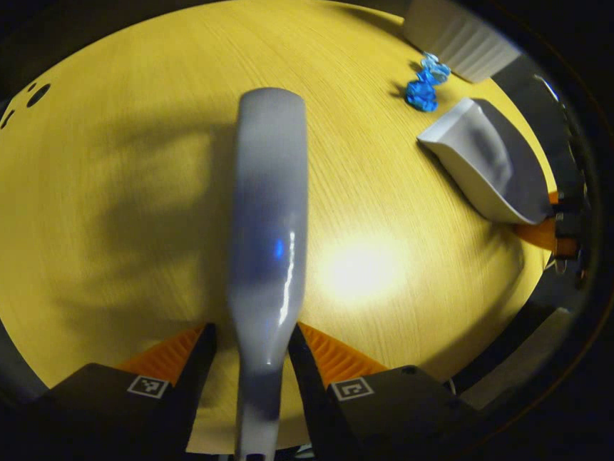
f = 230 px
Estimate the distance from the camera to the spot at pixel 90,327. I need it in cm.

10.3 centimeters

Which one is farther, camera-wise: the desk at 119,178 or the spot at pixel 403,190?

the spot at pixel 403,190

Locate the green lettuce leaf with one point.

I can't answer that: there isn't a green lettuce leaf in the photo.

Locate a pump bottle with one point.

I don't see any pump bottle in this image.

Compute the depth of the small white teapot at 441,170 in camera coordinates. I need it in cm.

I can't find the small white teapot in this picture.

